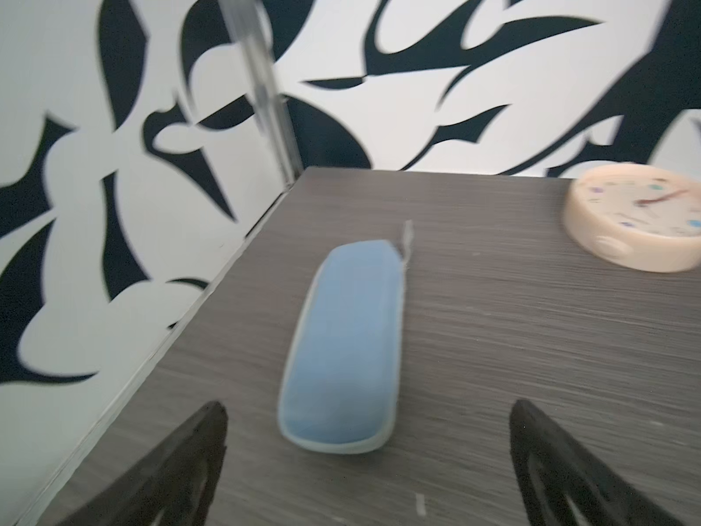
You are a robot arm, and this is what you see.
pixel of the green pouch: not found
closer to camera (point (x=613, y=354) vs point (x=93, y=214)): point (x=613, y=354)
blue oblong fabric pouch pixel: (x=342, y=328)
